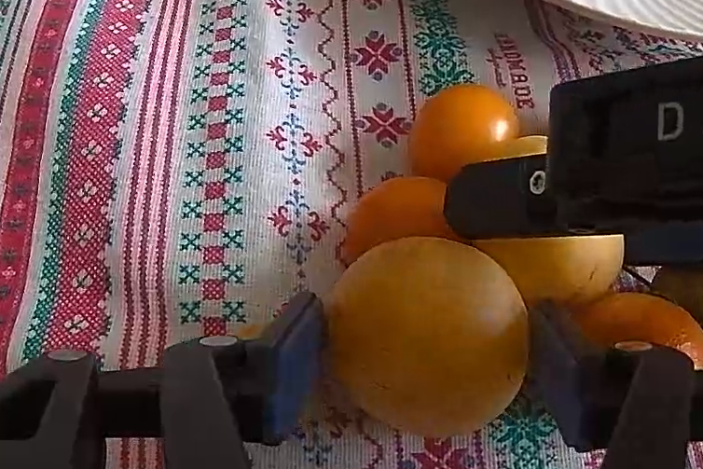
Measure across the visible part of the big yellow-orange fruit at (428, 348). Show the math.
Real size ≈ 4.4 cm
Opposite edges: (420, 238), (435, 436)
Size in pixels = √((435 - 420)² + (436 - 238)²) = 199 px
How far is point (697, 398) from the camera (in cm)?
8.9
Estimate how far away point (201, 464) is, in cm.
7.0
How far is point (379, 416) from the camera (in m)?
0.147
